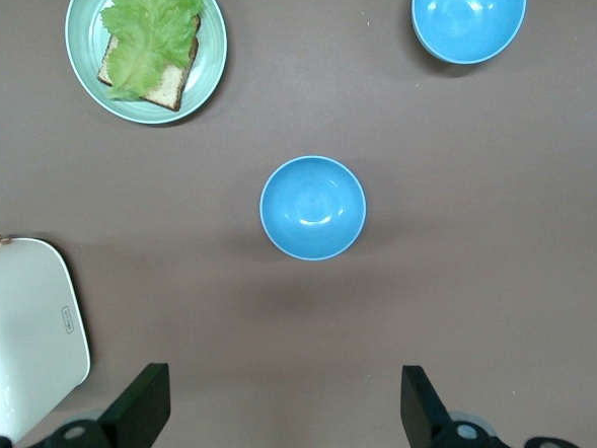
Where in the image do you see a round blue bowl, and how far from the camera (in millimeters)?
[313,207], 536 millimeters

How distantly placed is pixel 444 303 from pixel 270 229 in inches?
11.07

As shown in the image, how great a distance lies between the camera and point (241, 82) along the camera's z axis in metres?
0.52

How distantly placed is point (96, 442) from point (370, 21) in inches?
20.95

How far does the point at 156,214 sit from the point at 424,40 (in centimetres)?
41.6

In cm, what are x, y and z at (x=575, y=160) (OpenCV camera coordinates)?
(38.4, -8.8, 52.7)

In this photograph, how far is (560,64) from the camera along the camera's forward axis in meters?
0.51

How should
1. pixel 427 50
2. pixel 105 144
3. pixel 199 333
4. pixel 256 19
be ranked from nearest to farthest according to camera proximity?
pixel 427 50 < pixel 256 19 < pixel 105 144 < pixel 199 333

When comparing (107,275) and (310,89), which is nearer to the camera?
(310,89)

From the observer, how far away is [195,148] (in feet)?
1.77

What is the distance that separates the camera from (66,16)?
488 millimetres

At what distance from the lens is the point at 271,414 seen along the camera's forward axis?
612mm

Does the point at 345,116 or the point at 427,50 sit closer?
the point at 427,50

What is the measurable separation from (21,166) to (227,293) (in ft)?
1.09

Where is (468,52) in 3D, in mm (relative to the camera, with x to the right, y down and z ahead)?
(215, -217, 487)

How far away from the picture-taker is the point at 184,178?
1.796 ft

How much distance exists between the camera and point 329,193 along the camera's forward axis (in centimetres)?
53.1

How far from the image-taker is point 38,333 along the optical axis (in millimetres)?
479
